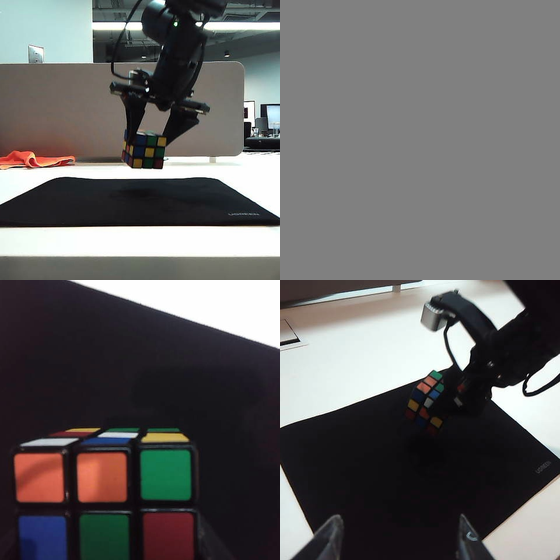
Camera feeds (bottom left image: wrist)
**how far away is the spot at pixel (x=241, y=379) from the camera in this shot
Answer in cm. Leave out the unit.**
17.7

**distance from the spot at pixel (x=261, y=367) to the cube seen at (x=105, y=495)? Answer in cm. Leave out the unit.**
14.2

**How far away does the spot at pixel (x=223, y=347) sit from the point where this was shot? Answer in cm. Leave out the unit.**
18.1

**Out of the spot at pixel (x=28, y=499) and the spot at pixel (x=261, y=367), which one is the farther away?**
spot at pixel (x=261, y=367)

**whats closer to the camera the cube seen at (x=105, y=495) or the spot at pixel (x=55, y=394)**
cube seen at (x=105, y=495)

